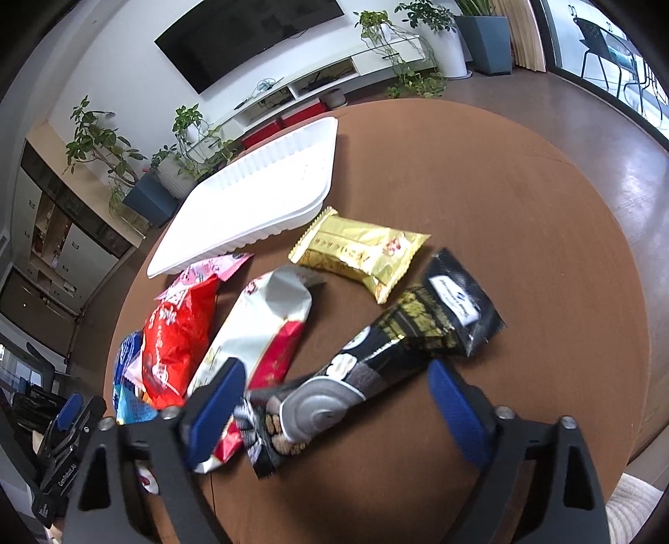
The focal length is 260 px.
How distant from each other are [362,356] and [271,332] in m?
0.067

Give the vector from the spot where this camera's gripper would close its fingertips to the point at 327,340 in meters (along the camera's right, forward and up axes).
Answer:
(-0.006, 0.034, 0.003)

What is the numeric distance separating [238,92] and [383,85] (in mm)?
1221

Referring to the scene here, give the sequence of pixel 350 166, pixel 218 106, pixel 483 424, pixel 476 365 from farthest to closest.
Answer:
1. pixel 218 106
2. pixel 350 166
3. pixel 476 365
4. pixel 483 424

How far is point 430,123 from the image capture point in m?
0.256

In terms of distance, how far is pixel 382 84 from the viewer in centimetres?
163.0

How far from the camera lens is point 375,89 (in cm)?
162.7

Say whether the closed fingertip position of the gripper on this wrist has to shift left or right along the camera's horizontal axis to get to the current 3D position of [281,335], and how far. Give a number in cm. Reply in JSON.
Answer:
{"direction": "left", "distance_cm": 3.4}

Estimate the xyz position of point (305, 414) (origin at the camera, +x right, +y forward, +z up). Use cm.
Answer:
(-1.3, 10.5, -5.6)

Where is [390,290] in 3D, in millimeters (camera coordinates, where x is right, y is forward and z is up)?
(33, 149, 0)

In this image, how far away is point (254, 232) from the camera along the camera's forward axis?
0.733 feet

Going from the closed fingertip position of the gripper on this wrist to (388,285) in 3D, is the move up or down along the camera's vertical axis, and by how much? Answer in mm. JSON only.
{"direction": "up", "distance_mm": 39}

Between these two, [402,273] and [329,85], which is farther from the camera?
[329,85]

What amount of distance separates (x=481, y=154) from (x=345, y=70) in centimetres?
207.4

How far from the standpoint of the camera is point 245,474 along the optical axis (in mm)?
129

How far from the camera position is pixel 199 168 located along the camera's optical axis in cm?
185.4

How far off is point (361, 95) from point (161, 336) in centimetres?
221.8

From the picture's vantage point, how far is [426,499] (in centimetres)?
8.6

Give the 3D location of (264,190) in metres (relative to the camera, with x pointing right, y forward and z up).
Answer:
(-0.096, 0.319, 0.134)

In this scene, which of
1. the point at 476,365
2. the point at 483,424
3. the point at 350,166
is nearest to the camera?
the point at 483,424

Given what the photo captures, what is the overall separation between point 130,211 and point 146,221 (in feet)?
0.792

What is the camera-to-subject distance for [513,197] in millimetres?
152

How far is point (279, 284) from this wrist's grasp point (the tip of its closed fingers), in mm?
58

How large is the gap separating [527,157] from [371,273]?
0.195 meters

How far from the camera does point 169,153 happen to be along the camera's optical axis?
1670 mm

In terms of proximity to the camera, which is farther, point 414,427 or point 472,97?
point 472,97
